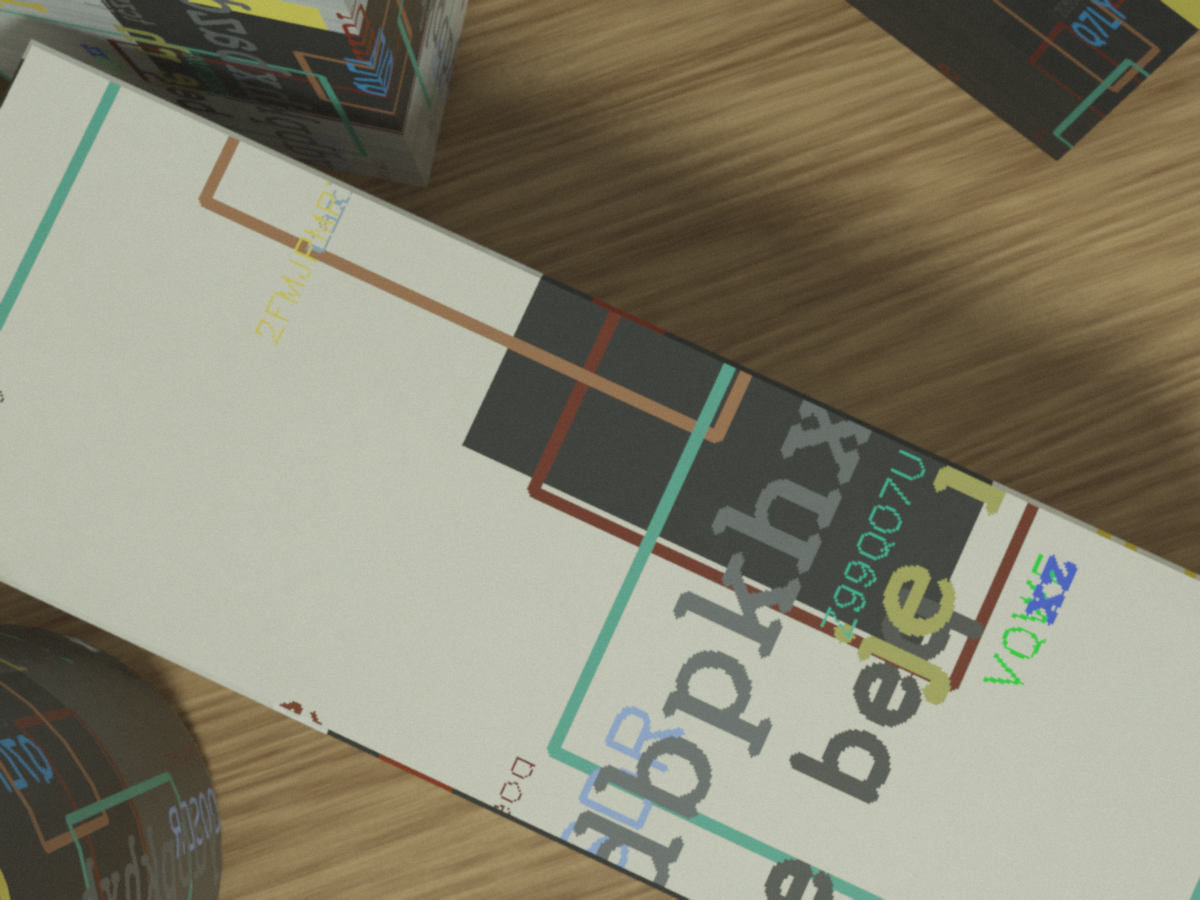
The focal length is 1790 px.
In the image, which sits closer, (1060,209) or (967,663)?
(967,663)

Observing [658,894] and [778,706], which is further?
[658,894]

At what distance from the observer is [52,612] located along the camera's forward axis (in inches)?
11.44

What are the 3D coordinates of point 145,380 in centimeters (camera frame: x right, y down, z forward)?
(-5.7, -0.9, 22.5)

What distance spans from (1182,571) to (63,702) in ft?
0.482

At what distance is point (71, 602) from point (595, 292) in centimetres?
10.6

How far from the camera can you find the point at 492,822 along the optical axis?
0.288 m

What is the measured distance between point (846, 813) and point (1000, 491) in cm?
4.4

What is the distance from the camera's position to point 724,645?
223 millimetres

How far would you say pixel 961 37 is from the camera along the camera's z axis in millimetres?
278

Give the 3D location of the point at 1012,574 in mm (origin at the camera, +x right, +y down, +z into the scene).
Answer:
(52, 16, 223)

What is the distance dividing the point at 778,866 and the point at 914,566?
0.041 m

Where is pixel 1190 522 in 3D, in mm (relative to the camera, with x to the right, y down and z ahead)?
(96, 12, 291)

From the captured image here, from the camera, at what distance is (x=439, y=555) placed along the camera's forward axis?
224mm

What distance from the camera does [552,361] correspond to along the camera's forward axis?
0.226 metres

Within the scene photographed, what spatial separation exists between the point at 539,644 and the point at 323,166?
4.26 inches

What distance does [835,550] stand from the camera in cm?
22.4

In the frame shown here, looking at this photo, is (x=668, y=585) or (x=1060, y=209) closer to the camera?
(x=668, y=585)

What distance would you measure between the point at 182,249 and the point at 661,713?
0.084 metres

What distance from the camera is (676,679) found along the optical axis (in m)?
0.223

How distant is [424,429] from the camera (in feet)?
0.738
